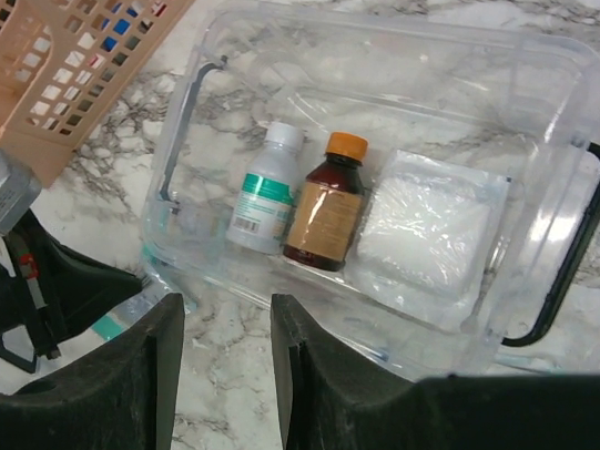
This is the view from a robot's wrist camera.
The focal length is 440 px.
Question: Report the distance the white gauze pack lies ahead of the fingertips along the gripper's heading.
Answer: The white gauze pack: 11.7cm.

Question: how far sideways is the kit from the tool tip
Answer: Roughly 1.1cm to the left for the kit.

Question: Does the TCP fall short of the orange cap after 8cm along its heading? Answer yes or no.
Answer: yes

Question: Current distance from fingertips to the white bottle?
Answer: That's about 19.2cm.

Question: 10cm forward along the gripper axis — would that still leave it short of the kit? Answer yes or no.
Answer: yes

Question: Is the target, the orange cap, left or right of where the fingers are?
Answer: The answer is right.

